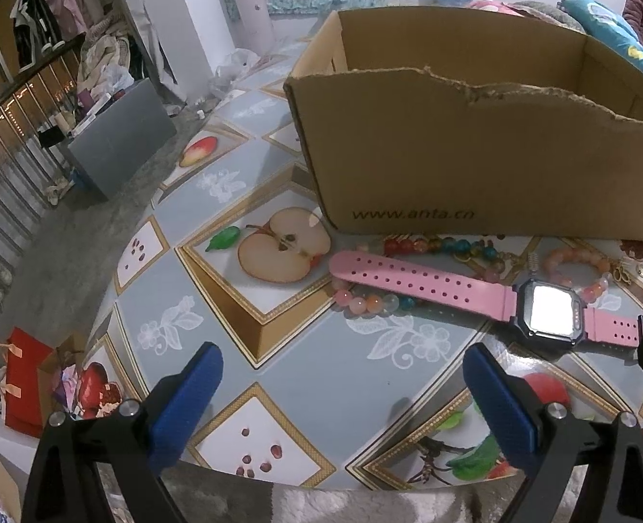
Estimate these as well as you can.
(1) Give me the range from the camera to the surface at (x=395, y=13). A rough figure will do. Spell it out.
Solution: Twenty-four centimetres
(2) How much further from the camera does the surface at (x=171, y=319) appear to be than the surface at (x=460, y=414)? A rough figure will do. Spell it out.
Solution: Seven centimetres
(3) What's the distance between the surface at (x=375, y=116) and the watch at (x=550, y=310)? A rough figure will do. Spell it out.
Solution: Fourteen centimetres
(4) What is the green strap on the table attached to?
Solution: The strap is pink, and it's attached to a watch.
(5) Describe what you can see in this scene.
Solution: A table with a fruit-patterned cover holds an open cardboard box, a wristwatch and some beaded strands. Two dark gripper fingers with blue pads reach in from the bottom of the view. Behind the table are a grey floor, a metal railing and some piled household items.
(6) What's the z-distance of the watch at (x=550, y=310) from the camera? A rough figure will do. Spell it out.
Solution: Thirteen centimetres
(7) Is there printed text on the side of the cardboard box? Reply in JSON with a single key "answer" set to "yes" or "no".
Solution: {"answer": "yes"}
